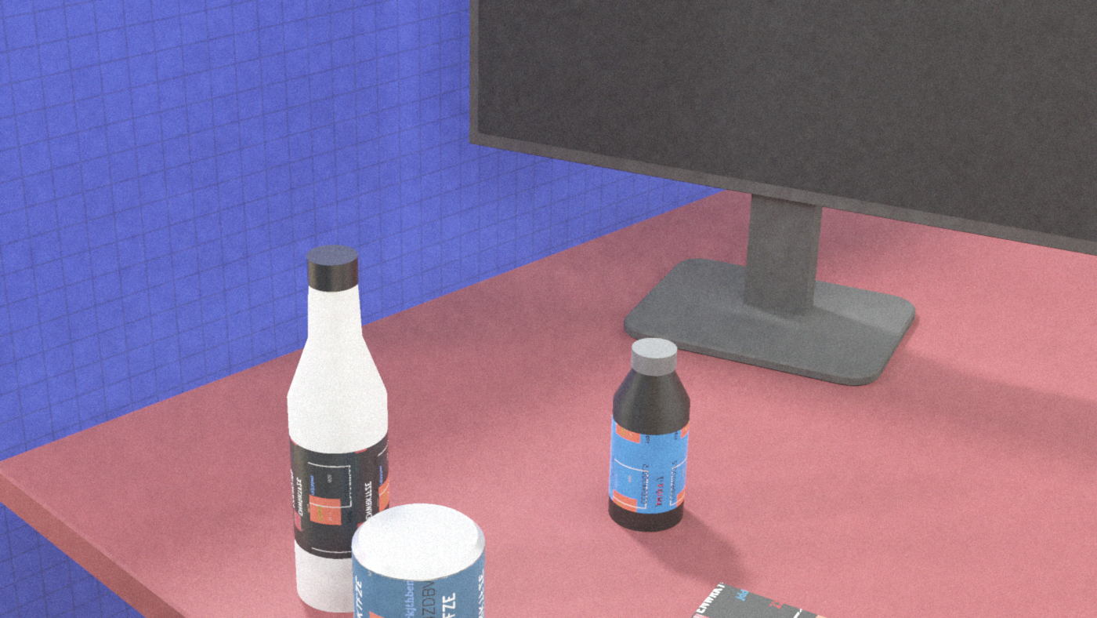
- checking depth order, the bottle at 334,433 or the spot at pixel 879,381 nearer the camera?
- The bottle at 334,433
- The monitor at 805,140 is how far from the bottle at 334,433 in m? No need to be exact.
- 0.5 m
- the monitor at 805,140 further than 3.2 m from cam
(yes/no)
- No
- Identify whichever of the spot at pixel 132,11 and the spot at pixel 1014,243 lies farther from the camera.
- The spot at pixel 1014,243
